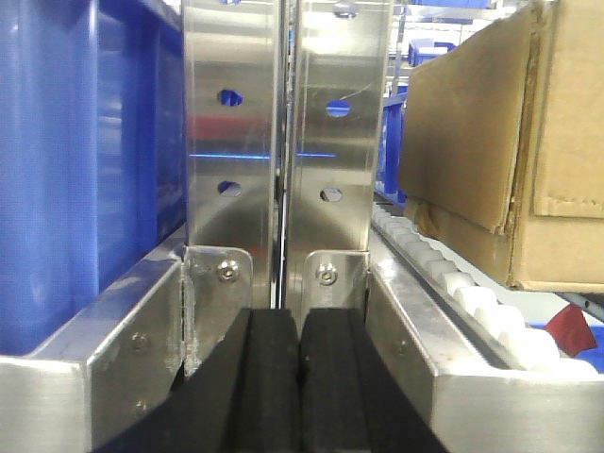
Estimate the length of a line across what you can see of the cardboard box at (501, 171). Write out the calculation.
Actual size ≈ 18.3 cm
Opposite edges: (501, 21), (501, 282)
Size in the image = 282 - 21 = 261 px
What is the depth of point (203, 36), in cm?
22.6
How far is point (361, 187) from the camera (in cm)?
25.9
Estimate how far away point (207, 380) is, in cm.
7.6
